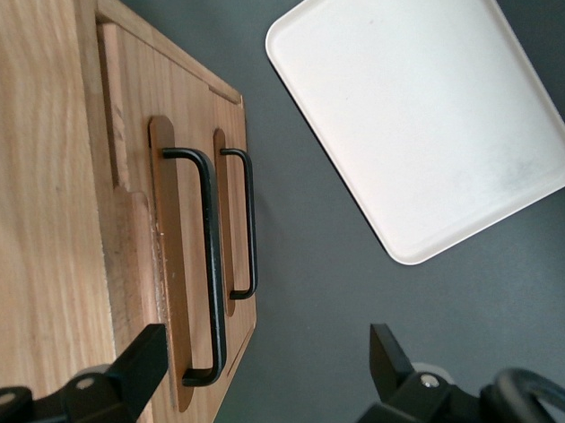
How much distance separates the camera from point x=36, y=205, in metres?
0.179 metres
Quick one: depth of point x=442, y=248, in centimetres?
47.5 centimetres
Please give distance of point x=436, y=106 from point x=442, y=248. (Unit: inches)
7.6 inches
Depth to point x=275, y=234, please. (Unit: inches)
20.1 inches
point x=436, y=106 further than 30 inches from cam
no
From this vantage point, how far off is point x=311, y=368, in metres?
0.536 metres
